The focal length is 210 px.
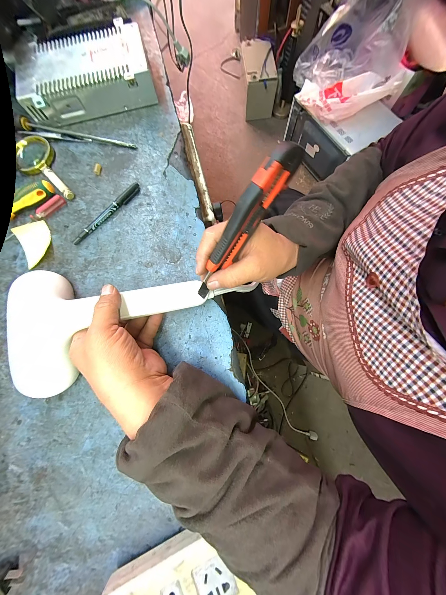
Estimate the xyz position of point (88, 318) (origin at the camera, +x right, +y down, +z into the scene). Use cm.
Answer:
(-15.9, 2.4, 24.3)

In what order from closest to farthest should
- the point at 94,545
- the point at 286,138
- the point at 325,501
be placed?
the point at 325,501 < the point at 94,545 < the point at 286,138

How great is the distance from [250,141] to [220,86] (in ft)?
1.587

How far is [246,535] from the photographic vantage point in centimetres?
16.9

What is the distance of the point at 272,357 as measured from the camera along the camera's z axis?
106.1 cm

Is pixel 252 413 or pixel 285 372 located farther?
pixel 285 372

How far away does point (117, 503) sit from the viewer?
253 millimetres

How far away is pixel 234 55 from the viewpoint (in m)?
1.514

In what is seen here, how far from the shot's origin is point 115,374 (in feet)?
0.626

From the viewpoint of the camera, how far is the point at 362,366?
21.6cm

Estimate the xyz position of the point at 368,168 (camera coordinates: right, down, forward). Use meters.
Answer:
(0.202, -0.179, 0.285)

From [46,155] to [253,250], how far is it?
1.317 ft

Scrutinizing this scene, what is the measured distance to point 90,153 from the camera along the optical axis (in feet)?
1.183

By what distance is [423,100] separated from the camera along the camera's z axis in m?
1.013

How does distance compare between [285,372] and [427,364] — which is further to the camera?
[285,372]

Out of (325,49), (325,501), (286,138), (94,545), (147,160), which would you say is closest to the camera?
(325,501)

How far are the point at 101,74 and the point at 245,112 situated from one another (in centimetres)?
139.8

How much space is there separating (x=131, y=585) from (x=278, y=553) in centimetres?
16.0

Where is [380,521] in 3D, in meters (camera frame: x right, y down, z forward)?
(0.127, 0.181, 0.166)

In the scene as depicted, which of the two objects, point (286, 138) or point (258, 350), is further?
point (286, 138)

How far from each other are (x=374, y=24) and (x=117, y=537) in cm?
180.9

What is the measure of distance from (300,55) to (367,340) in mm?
1635

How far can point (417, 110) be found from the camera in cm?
103.1
